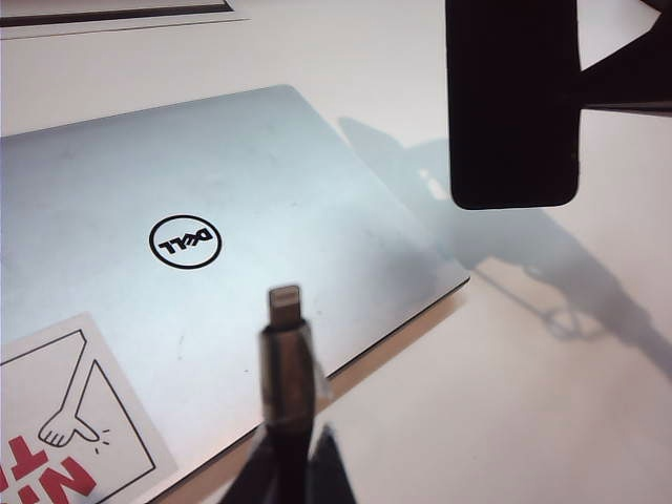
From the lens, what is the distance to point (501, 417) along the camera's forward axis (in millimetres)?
302

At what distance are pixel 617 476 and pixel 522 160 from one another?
0.21 meters

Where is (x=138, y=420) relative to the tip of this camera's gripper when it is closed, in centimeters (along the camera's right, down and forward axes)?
(-8.4, 3.8, 12.2)

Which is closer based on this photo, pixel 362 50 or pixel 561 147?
pixel 561 147

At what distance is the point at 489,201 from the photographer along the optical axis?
0.31 m

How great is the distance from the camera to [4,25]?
372mm

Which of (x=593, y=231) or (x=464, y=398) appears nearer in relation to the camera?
(x=464, y=398)

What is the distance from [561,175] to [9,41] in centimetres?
41.3

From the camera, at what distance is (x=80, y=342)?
0.23 meters

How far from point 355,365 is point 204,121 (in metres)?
0.21

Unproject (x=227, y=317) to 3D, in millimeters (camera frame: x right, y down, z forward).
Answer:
(-64, 35, 261)

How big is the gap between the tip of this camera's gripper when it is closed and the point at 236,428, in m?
0.15

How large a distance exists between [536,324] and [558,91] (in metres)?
0.17

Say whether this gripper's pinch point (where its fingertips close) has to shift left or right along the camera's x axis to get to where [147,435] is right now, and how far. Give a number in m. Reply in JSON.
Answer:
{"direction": "left", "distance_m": 0.079}

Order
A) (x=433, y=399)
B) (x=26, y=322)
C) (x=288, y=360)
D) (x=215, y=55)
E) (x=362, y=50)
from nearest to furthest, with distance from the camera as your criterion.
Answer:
(x=288, y=360) → (x=26, y=322) → (x=433, y=399) → (x=215, y=55) → (x=362, y=50)

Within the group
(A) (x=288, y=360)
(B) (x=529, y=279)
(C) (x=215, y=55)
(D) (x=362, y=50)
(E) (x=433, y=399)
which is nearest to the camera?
(A) (x=288, y=360)

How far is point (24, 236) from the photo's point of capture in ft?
0.82

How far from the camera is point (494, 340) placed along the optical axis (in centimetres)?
33.8

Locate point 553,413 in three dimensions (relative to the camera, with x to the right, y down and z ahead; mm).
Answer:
(138, 106, 317)

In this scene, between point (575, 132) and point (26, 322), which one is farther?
point (575, 132)

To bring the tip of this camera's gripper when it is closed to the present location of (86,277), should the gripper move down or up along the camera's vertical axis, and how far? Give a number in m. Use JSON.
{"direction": "up", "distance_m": 0.025}

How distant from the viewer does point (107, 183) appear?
28.9 cm

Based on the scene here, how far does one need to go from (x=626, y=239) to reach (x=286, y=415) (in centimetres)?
48.4

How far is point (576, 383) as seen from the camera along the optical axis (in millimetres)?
339

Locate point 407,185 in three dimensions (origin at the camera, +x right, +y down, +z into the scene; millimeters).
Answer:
(55, -59, 413)

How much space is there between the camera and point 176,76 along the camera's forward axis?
0.40 m

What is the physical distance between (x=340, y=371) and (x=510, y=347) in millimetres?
138
